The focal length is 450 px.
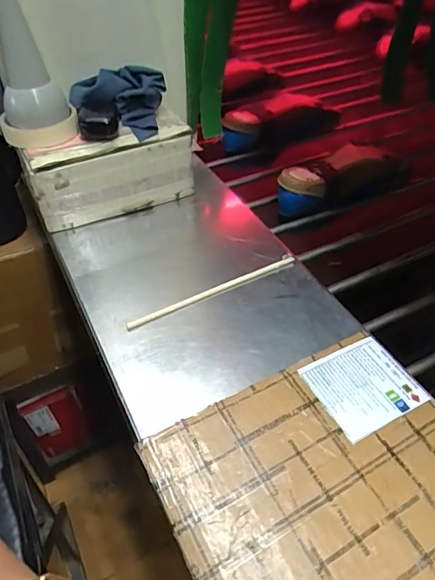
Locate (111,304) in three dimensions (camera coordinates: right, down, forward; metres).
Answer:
(-0.108, 0.014, 0.454)

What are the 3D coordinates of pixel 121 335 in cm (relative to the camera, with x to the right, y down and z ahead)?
(-9.1, 4.4, 42.3)

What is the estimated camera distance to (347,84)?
3.465ft

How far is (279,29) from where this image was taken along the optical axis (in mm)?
1274

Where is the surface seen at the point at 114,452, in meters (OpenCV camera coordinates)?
(-0.263, 0.414, 1.134)

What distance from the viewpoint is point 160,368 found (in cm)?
40.1

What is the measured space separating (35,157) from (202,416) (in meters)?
0.334

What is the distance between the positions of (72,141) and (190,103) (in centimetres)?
21.6

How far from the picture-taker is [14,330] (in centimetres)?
72.0

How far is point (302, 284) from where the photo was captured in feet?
1.568

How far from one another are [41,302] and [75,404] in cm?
36.4

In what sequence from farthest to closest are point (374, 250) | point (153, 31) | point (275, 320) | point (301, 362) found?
1. point (153, 31)
2. point (374, 250)
3. point (275, 320)
4. point (301, 362)

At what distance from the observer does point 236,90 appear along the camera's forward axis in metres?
0.908

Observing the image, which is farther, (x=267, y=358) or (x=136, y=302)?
(x=136, y=302)

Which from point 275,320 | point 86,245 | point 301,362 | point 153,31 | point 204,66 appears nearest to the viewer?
point 301,362

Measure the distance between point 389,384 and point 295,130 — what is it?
55.9 cm

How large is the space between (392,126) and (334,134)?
12.9 cm

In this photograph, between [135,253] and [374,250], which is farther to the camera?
[374,250]

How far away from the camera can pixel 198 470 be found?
33.2 cm

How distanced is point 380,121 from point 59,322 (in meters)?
0.699

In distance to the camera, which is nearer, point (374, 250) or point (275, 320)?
point (275, 320)

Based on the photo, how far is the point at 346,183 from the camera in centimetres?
62.4

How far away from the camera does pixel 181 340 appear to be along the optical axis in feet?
1.379
